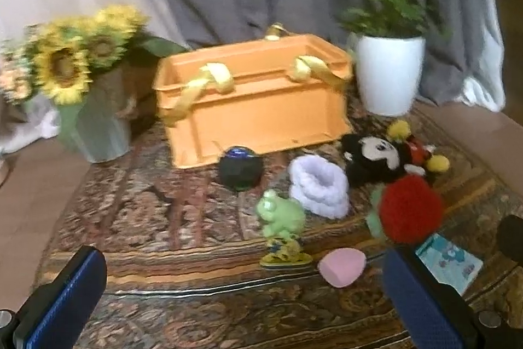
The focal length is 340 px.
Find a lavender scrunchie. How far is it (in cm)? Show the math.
Location: (319, 184)
Opposite edges: (318, 155), (319, 215)
Span in pixels = sqrt((319 - 318)**2 + (215 - 155)**2) = 60 px
True span ~ 7.4 cm
Distance from the camera = focal length * true span / span in pixels = 340 * 7.4 / 60 = 41.9 cm
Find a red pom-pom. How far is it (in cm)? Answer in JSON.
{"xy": [411, 209], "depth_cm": 32.2}
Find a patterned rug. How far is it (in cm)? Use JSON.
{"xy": [198, 347], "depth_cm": 27.1}
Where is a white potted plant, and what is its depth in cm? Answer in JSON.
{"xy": [392, 23], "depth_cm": 53.1}
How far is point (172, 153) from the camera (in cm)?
57.7
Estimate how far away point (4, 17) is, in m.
0.534
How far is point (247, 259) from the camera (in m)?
0.360
